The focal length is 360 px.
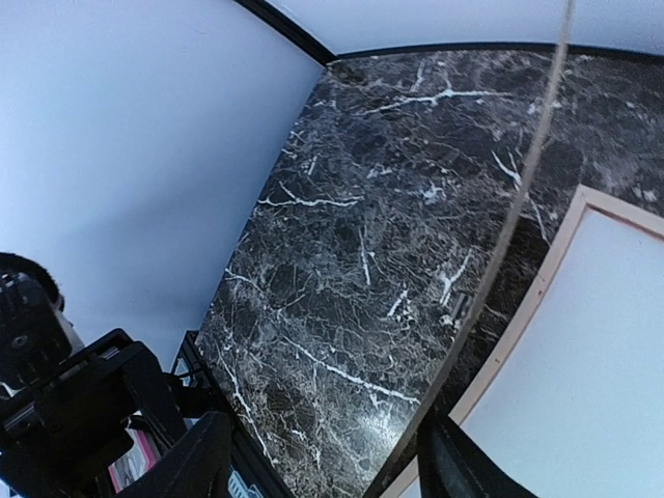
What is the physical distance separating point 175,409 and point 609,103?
1.563 feet

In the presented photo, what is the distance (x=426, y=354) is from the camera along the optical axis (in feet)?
1.22

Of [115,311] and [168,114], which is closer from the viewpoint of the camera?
[168,114]

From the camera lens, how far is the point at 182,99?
0.62m

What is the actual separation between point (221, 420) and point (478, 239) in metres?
0.35

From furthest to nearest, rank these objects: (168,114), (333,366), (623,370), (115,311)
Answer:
(115,311)
(168,114)
(333,366)
(623,370)

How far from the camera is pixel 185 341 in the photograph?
0.78 meters

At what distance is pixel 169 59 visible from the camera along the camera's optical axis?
1.890 feet

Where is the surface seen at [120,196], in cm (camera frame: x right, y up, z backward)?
(-39.0, 10.3, -60.7)

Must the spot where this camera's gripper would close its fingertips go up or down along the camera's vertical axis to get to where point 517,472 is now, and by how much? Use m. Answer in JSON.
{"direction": "down", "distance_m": 0.160}

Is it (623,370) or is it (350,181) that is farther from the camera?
(350,181)

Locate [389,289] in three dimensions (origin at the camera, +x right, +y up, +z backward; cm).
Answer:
(8.3, -5.0, -43.5)

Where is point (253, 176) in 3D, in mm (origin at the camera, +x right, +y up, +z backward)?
(-151, 159, -756)

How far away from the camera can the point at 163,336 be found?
744 mm

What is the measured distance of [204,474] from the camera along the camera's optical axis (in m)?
0.07

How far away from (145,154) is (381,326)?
1.744ft

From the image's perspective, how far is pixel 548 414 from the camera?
0.26 meters

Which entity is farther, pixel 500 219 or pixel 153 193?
pixel 153 193

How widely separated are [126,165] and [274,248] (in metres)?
0.33

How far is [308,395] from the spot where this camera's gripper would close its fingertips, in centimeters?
40.9

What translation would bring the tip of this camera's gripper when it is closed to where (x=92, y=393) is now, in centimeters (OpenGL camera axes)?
(-11.2, -1.8, -4.4)

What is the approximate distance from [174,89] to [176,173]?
6.65 inches

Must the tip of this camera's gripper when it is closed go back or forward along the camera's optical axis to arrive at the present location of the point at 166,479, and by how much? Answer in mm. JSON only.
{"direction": "back", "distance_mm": 36}

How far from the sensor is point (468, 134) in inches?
16.33

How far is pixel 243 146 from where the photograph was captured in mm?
722

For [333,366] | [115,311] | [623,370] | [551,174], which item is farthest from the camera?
[115,311]

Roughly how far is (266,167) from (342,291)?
395 millimetres
